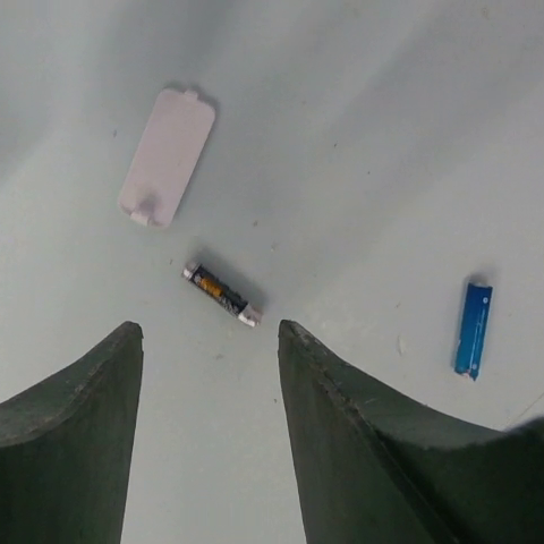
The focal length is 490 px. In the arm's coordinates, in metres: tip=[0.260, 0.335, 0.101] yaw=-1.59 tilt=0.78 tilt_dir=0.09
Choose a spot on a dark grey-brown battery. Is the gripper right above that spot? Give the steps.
Dark grey-brown battery: pixel (222, 294)
Going straight down, the gripper lands at: (228, 292)
Error right in the image ≈ -0.002 m
Error up in the image ≈ -0.001 m
Image right, in the arm's axes = (cos(yaw), sin(yaw)) = (cos(-1.59), sin(-1.59)) = (-0.019, -1.000)
Image up, in the arm's axes = (-sin(yaw), cos(yaw)) = (1.000, -0.019)
Move = error right · image right + error up · image up = -0.002 · (-0.019, -1.000) + (-0.001) · (1.000, -0.019) = (-0.001, 0.002) m
Goal = tip + move = (0.260, 0.335) + (-0.001, 0.002) = (0.259, 0.337) m
Distance to move = √((-0.001)² + 0.002²) = 0.002 m
Lined up (within 0.02 m)? 0.002 < 0.02, so yes
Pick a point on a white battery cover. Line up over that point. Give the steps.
White battery cover: pixel (167, 156)
Going straight down, the gripper lands at: (228, 292)
Error right in the image ≈ -0.028 m
Error up in the image ≈ 0.061 m
Image right, in the arm's axes = (cos(yaw), sin(yaw)) = (cos(-1.59), sin(-1.59)) = (-0.019, -1.000)
Image up, in the arm's axes = (-sin(yaw), cos(yaw)) = (1.000, -0.019)
Move = error right · image right + error up · image up = -0.028 · (-0.019, -1.000) + 0.061 · (1.000, -0.019) = (0.062, 0.027) m
Goal = tip + move = (0.260, 0.335) + (0.062, 0.027) = (0.322, 0.362) m
Distance to move = √(0.062² + 0.027²) = 0.068 m
Lined up to begin with (within 0.02 m)? 0.068 ≥ 0.02, so no
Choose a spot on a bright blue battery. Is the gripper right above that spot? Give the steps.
Bright blue battery: pixel (473, 329)
Going straight down, the gripper lands at: (228, 292)
Error right in the image ≈ 0.111 m
Error up in the image ≈ -0.016 m
Image right, in the arm's axes = (cos(yaw), sin(yaw)) = (cos(-1.59), sin(-1.59)) = (-0.019, -1.000)
Image up, in the arm's axes = (-sin(yaw), cos(yaw)) = (1.000, -0.019)
Move = error right · image right + error up · image up = 0.111 · (-0.019, -1.000) + (-0.016) · (1.000, -0.019) = (-0.018, -0.111) m
Goal = tip + move = (0.260, 0.335) + (-0.018, -0.111) = (0.242, 0.224) m
Distance to move = √((-0.018)² + (-0.111)²) = 0.112 m
Lined up (within 0.02 m)? 0.112 ≥ 0.02, so no
